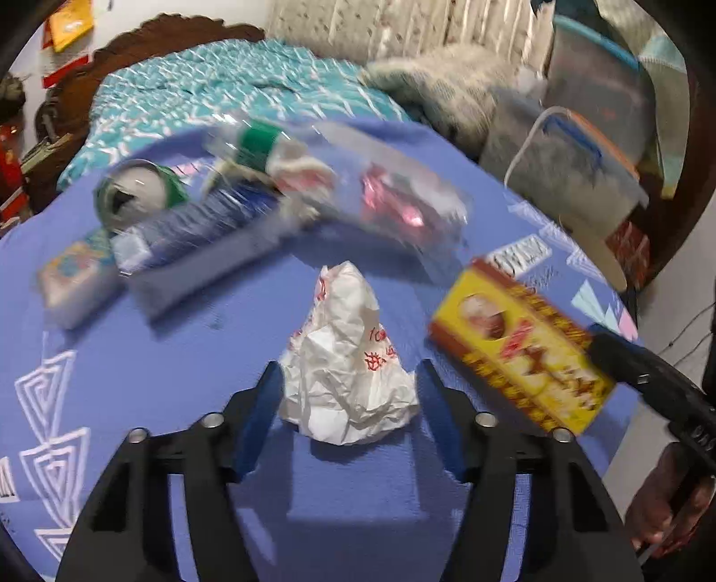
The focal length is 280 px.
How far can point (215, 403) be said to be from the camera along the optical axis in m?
0.127

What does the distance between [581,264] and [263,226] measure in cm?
41.1

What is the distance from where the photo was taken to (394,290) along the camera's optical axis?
0.198 metres

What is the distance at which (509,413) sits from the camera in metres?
0.149

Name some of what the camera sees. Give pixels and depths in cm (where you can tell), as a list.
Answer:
- blue tablecloth [134, 367]: 12.6 cm
- crumpled white paper wrapper [345, 358]: 10.3 cm
- small packet [76, 273]
- box [515, 345]: 13.1 cm
- green can [134, 193]: 13.5 cm
- teal cover [224, 85]: 73.4 cm

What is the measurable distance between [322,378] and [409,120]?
75.8 cm

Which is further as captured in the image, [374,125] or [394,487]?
[374,125]

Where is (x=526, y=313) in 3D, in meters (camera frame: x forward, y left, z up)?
(0.129, -0.097, -0.007)

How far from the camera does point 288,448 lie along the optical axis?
0.121 metres

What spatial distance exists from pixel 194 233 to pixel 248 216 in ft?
0.127

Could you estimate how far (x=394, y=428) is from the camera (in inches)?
4.46

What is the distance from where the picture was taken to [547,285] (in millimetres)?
243

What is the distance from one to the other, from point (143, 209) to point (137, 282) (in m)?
0.062

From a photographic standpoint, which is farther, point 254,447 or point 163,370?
point 163,370

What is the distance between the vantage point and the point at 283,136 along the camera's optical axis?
5.84 inches

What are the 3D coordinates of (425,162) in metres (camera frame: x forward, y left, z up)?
(0.405, -0.124, 0.230)

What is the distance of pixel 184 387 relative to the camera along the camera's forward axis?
12.8 centimetres

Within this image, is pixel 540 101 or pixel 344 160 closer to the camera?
pixel 344 160
